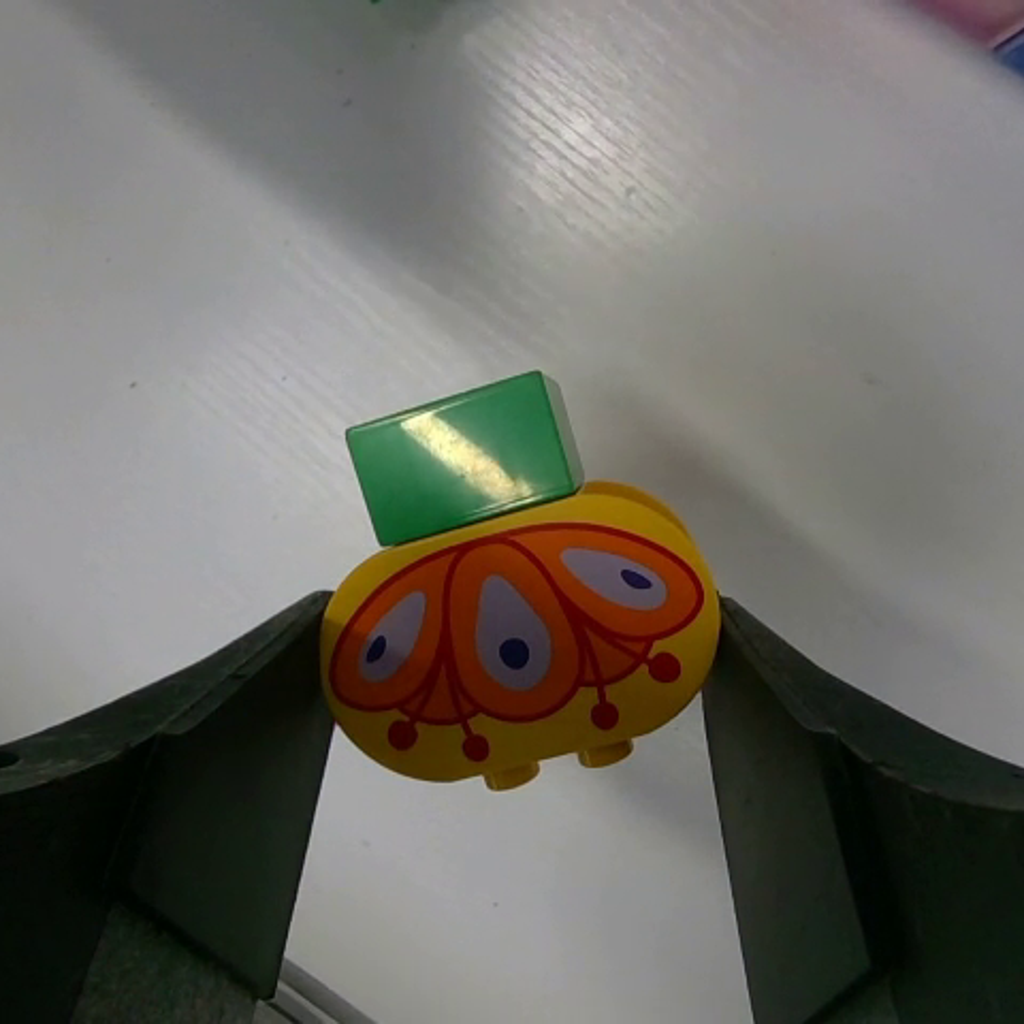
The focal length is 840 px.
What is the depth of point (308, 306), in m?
0.218
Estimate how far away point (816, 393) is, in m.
0.205
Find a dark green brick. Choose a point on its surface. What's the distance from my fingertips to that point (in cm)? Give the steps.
Where the fingertips would meet: at (519, 613), depth ≈ 14.9 cm
Dark green brick: at (483, 453), depth ≈ 12.3 cm
Forward = object depth − fingertip depth = 12.3 − 14.9 = -2.6 cm
Right of the fingertips ≈ -0.4 cm
Down from the fingertips ≈ -2.7 cm
Total distance = √(forward² + right² + down²) = √((-2.6)² + (-0.4)² + (-2.7)²) = 3.8 cm
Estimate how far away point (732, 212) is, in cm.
19.6
